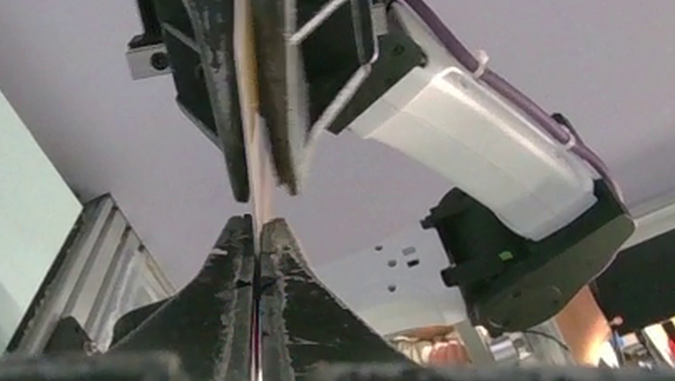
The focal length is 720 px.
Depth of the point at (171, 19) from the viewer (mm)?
195 mm
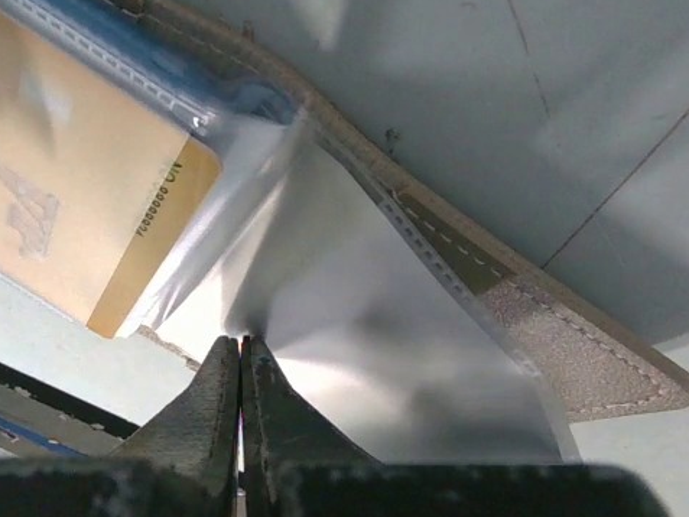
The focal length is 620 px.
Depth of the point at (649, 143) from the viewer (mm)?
83 mm
